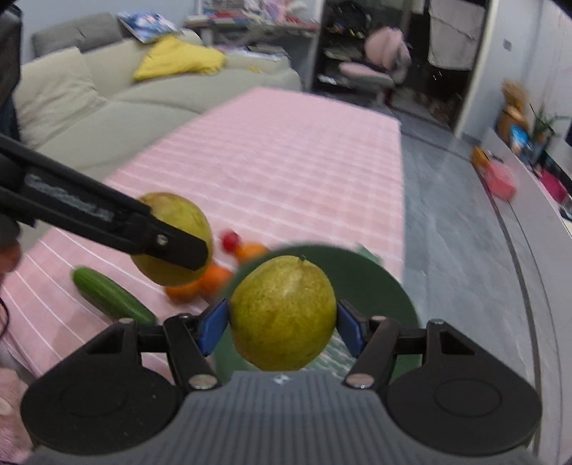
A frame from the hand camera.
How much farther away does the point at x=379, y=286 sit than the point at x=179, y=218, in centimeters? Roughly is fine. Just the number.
14
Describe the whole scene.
A gripper holds a round yellow-green fruit above a dark green plate on a table covered with a pink checked cloth. A cucumber, some orange and red produce and another yellowish fruit are also around the table, with a dark arm-like object reaching in from the left. Behind it are a light sofa with a yellow item on it, a pinkish chair and a grey floor.
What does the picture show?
A gripper with blue-edged cups holds a round yellow-green fruit over a table with a pink checked cloth, a dark green plate and other produce.
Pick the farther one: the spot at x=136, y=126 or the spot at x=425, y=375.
spot at x=136, y=126
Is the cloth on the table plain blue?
No, the cloth on the table is pink with a checked pattern.
